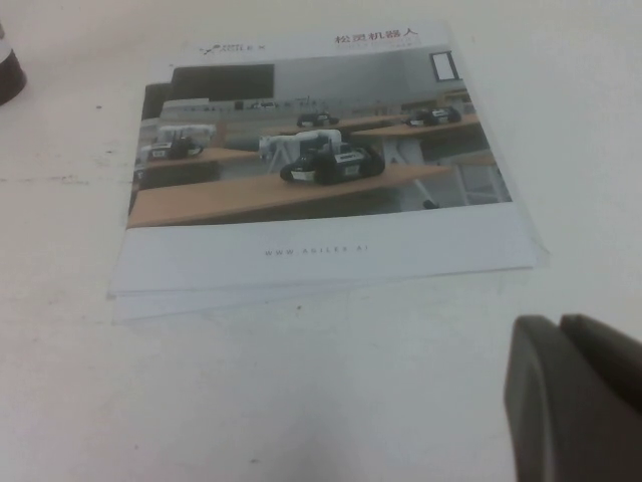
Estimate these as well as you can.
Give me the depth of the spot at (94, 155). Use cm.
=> 40.9
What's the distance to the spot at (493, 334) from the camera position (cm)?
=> 27.1
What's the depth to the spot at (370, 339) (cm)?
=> 27.5
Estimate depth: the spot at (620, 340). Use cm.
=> 10.1
